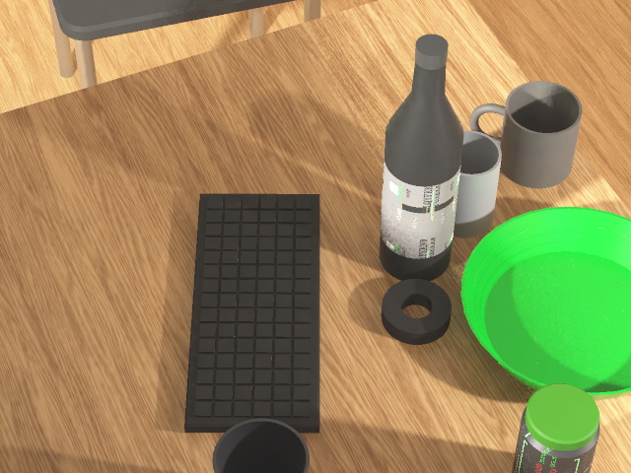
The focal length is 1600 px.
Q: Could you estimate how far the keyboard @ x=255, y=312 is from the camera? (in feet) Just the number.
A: 5.3
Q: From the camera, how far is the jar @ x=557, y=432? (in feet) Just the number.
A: 4.6
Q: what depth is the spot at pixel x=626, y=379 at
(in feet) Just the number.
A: 5.2
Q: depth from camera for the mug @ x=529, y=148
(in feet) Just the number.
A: 5.6
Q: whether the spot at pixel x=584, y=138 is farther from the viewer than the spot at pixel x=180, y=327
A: Yep
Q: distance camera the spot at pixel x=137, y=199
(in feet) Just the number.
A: 5.7
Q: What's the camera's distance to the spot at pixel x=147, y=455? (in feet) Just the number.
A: 5.0
